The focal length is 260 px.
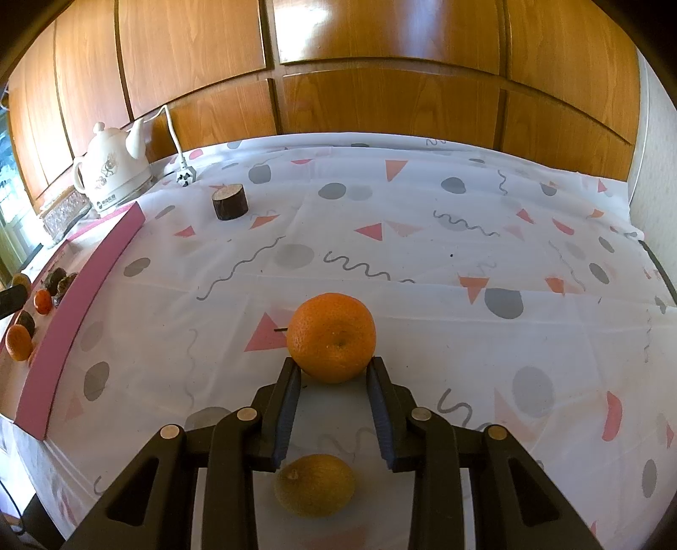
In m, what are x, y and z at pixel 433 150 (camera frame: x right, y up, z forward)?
(0.159, 0.230, 0.347)

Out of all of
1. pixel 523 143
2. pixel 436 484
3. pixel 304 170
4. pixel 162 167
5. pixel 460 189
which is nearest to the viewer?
pixel 436 484

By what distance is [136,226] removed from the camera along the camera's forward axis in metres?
0.249

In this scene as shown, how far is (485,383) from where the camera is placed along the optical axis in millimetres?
112

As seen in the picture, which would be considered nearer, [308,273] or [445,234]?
[308,273]

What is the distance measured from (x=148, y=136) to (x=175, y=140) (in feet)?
0.787

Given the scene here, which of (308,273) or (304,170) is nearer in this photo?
(308,273)

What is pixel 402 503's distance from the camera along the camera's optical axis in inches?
3.04

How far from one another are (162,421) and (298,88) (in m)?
0.475

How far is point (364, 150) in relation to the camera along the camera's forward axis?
344 millimetres

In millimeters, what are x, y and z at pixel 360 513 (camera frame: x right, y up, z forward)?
(11, -87, 76)

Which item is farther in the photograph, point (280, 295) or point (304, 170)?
point (304, 170)

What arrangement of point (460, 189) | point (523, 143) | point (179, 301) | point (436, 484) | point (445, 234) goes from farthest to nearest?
1. point (523, 143)
2. point (460, 189)
3. point (445, 234)
4. point (179, 301)
5. point (436, 484)

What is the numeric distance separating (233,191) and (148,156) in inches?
18.14

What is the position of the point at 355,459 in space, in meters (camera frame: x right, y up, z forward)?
(0.010, -0.070, 0.094)

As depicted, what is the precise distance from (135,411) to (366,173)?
30.3cm

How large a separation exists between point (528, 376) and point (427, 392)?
0.063 meters

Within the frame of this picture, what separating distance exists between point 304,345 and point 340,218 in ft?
0.499

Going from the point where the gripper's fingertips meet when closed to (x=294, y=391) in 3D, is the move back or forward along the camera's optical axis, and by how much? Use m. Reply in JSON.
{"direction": "back", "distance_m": 0.028}

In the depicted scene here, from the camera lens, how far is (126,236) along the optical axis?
0.750ft

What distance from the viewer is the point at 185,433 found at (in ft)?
0.222

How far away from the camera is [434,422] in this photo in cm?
7.2

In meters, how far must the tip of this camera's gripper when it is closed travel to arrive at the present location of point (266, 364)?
0.036

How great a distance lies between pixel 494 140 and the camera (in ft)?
1.071

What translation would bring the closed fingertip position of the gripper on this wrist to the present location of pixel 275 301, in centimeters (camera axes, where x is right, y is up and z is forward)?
(-3.7, 3.2, 3.2)

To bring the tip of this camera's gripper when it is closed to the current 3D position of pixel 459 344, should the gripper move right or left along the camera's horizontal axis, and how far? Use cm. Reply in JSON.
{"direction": "right", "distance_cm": 6.9}

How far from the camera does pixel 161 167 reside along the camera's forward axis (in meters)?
0.423
